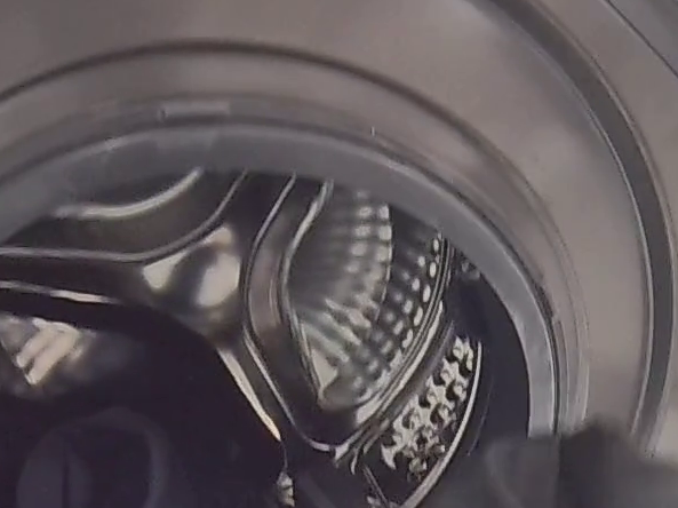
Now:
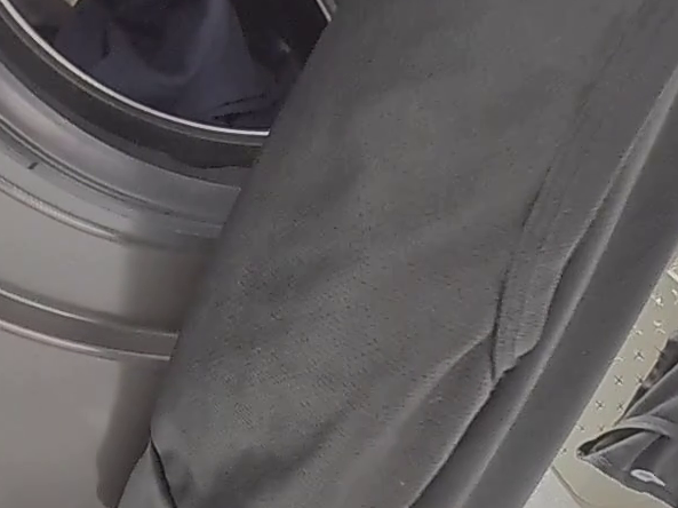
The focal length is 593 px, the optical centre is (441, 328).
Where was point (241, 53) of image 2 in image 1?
[179, 491]
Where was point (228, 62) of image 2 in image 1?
out of view
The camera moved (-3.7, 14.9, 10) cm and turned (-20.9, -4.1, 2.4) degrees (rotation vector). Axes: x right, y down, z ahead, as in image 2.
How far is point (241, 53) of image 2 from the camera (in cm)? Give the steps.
Same point in image 1: (179, 491)
Lens distortion: too large to triangulate
Estimated depth ≈ 35.2 cm
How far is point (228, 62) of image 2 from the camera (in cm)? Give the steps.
Same point in image 1: out of view, so can't triangulate
Estimated depth ≈ 33.1 cm
